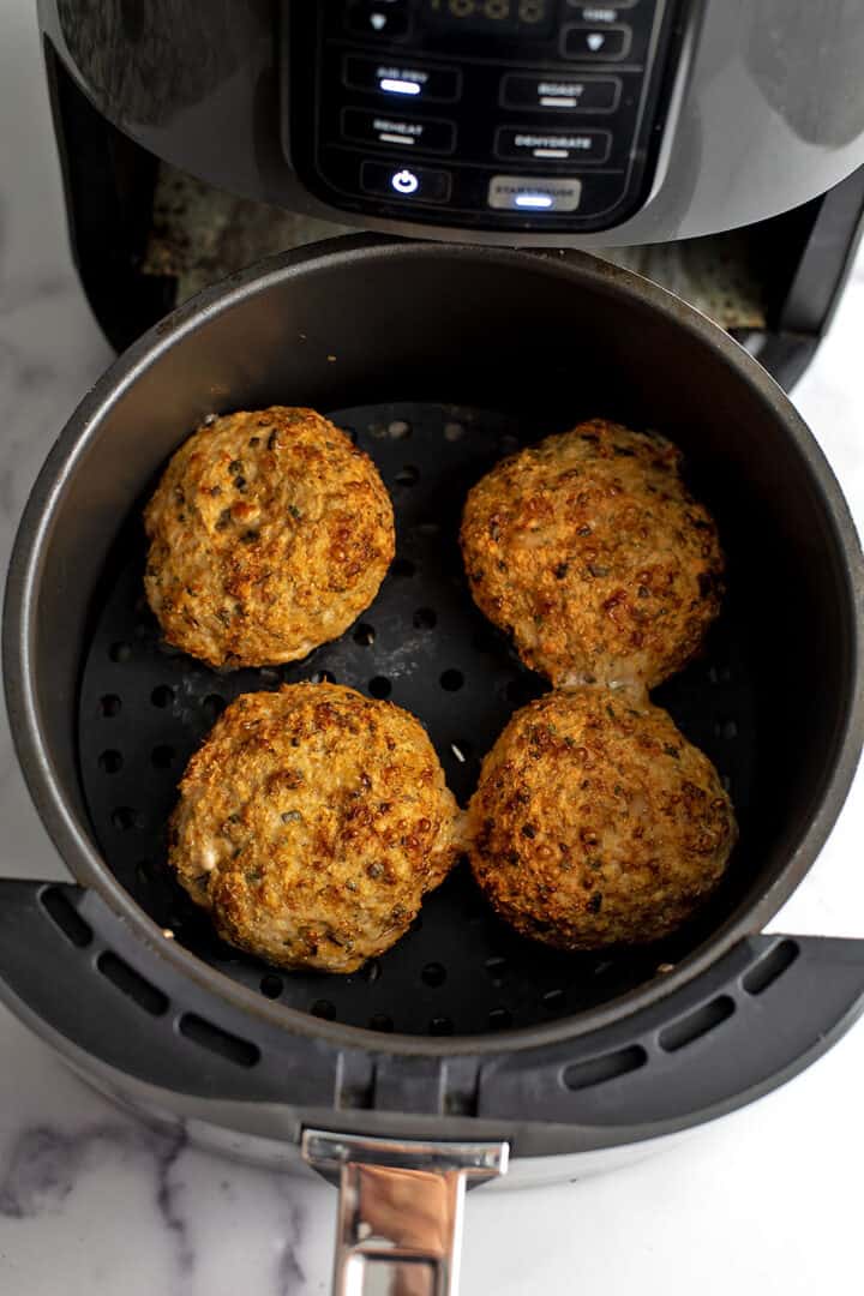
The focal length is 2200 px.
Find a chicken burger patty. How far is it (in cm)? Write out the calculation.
Location: (312, 825)
Edge pixels: (253, 952), (372, 702)
Span in the image = sqrt((372 - 253)^2 + (952 - 702)^2) = 277 px
Real span: about 8.1 cm
Distance = focal length * real span / span in the image = 2200 * 8.1 / 277 = 64.3 cm
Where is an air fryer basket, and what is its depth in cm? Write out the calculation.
Location: (436, 689)
Edge pixels: (88, 647), (756, 864)
Span in the image = sqrt((756 - 88)^2 + (864 - 647)^2) = 702 px
Real span: about 22.2 cm
Distance = focal length * real span / span in the image = 2200 * 22.2 / 702 = 69.6 cm
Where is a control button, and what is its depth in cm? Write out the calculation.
Location: (561, 93)
Edge pixels: (502, 90), (619, 95)
Span in the image = sqrt((619 - 502)^2 + (95 - 90)^2) = 117 px
Real span: about 2.9 cm
Distance = focal length * real span / span in the image = 2200 * 2.9 / 117 = 54.5 cm
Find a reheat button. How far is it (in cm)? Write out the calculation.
Location: (397, 131)
Edge pixels: (342, 123), (455, 139)
Span in the image = sqrt((455 - 342)^2 + (139 - 123)^2) = 114 px
Real span: about 2.9 cm
Distance = focal length * real span / span in the image = 2200 * 2.9 / 114 = 56.0 cm
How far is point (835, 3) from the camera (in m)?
0.535
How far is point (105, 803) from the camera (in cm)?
67.9
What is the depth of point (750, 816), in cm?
68.0
